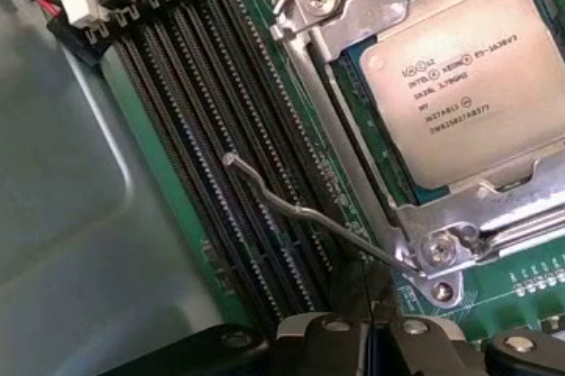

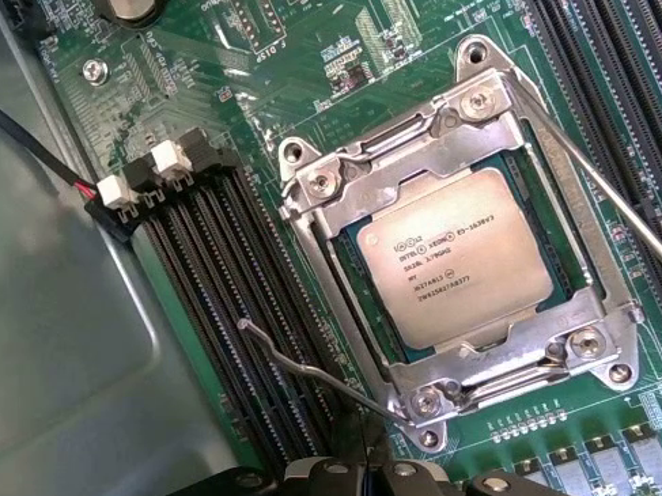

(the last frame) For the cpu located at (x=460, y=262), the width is 1.7 inches.
